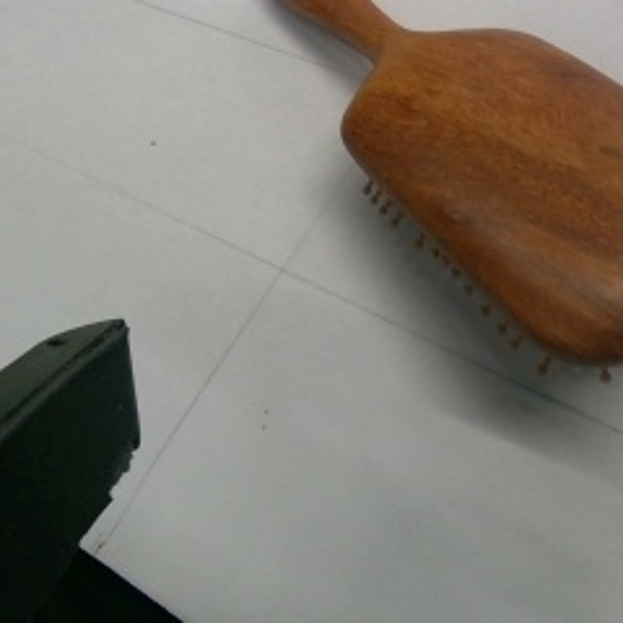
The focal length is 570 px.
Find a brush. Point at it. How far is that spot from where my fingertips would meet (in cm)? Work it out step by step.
Where the fingertips would meet: at (404, 344), depth ≈ 11.2 cm
Brush: at (564, 195), depth ≈ 15.0 cm
Forward = object depth − fingertip depth = 15.0 − 11.2 = 3.8 cm
Right of the fingertips ≈ 4.6 cm
Down from the fingertips ≈ -3.7 cm
Distance = √(forward² + right² + down²) = √(3.8² + 4.6² + (-3.7)²) = 7.0 cm
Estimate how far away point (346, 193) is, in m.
0.22
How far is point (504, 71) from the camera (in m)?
0.18
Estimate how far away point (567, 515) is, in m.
0.17
